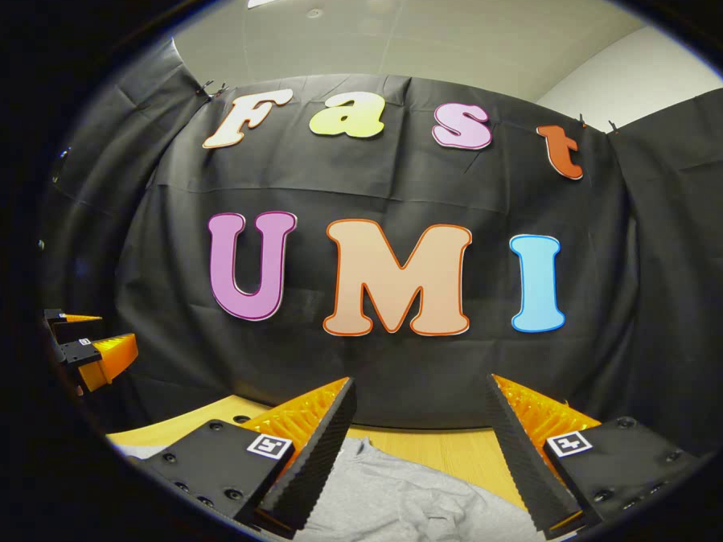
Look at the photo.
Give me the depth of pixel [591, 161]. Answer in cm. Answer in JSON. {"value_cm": 63.2}
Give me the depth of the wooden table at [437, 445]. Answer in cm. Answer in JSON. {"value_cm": 50.1}
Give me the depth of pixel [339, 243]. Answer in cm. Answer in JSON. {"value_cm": 63.5}
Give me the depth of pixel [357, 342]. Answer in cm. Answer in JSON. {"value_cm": 62.5}
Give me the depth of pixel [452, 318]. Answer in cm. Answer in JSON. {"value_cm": 59.2}
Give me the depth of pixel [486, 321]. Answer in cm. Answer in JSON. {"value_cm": 58.0}
